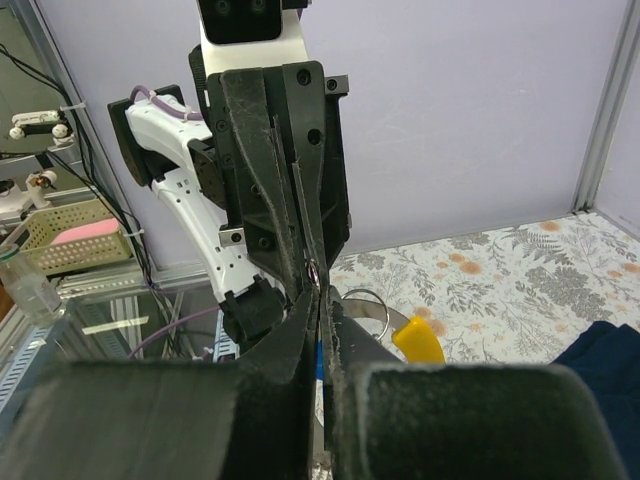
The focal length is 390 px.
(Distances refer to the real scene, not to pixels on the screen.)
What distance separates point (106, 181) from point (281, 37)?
662mm

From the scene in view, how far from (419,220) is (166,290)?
587 millimetres

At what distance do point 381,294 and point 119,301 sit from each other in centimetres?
54.9

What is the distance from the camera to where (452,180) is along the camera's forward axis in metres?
0.86

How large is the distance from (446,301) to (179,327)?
19.54 inches

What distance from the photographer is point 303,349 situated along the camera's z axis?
86 millimetres

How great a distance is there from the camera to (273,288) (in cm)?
57.2

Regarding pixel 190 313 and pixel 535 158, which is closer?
pixel 190 313

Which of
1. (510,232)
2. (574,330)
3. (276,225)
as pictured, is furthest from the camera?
(510,232)

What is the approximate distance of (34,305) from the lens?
74.2cm

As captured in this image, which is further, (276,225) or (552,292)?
(552,292)

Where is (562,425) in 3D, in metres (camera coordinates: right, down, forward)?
(0.019, 0.014, 0.031)

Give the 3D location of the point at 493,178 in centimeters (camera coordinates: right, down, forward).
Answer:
(38.1, -14.8, 87.4)

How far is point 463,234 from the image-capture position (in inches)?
34.13

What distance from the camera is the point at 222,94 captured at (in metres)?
0.20

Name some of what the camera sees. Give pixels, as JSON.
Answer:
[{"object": "yellow-tagged key", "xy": [419, 341]}]

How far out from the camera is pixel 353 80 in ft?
2.37

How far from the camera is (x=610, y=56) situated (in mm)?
755
